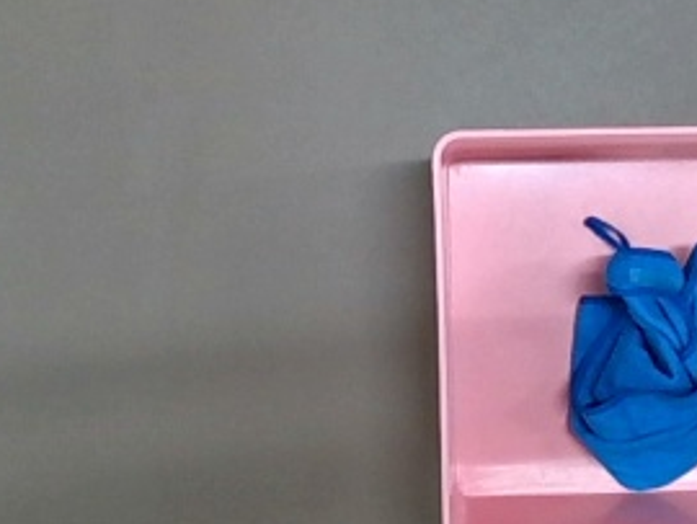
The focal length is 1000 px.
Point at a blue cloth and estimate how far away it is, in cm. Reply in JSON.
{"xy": [659, 342], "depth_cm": 58.8}
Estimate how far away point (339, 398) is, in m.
0.640
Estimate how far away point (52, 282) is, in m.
0.630
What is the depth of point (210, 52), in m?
0.615
